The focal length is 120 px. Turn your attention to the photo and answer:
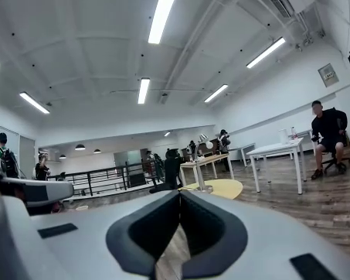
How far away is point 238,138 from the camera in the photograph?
4.808 m

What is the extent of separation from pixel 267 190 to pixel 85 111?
5883 millimetres

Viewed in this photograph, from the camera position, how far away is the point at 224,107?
515.5 cm

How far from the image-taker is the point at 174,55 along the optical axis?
2.757 meters

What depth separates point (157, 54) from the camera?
2639 millimetres

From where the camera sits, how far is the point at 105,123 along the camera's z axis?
4.058m

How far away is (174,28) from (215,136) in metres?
5.240

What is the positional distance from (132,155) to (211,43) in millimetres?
5811

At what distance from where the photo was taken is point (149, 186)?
443.0 cm

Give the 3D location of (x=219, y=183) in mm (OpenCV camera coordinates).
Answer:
(377, 381, 945)

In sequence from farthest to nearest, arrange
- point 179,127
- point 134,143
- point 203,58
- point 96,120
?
point 134,143, point 179,127, point 96,120, point 203,58

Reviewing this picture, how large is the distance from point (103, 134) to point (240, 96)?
561.9 centimetres

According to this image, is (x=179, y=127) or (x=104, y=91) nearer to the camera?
(x=104, y=91)

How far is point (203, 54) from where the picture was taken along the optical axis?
266.8cm

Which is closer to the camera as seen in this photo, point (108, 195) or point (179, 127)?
point (108, 195)

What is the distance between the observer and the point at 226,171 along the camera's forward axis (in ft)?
13.004

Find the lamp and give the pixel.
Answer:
(198, 156)

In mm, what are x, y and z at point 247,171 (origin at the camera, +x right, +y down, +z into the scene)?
(2195, 978, 3153)
